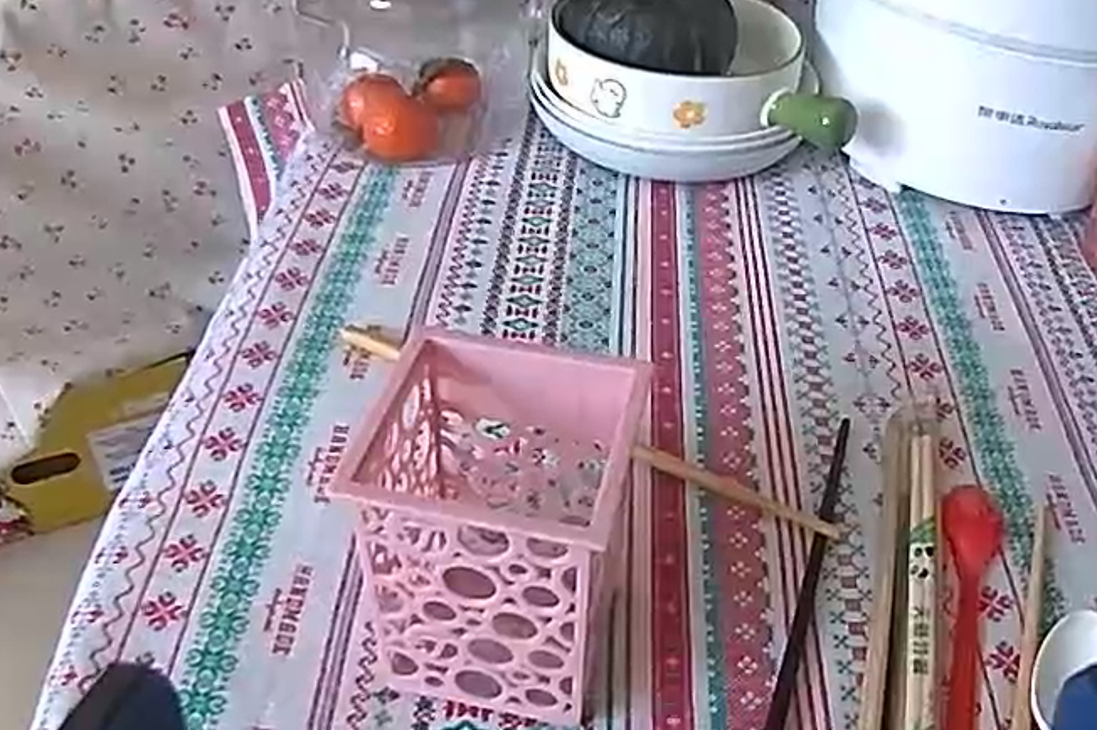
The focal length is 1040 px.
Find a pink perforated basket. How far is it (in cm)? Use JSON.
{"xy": [458, 586], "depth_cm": 28.9}
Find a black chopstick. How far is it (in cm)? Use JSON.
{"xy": [776, 715], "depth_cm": 33.1}
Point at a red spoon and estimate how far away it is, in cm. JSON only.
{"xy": [973, 525], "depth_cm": 39.9}
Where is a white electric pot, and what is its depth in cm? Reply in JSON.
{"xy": [991, 9], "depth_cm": 49.7}
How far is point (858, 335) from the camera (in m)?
0.499
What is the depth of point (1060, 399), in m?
0.473
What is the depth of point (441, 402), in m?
0.337
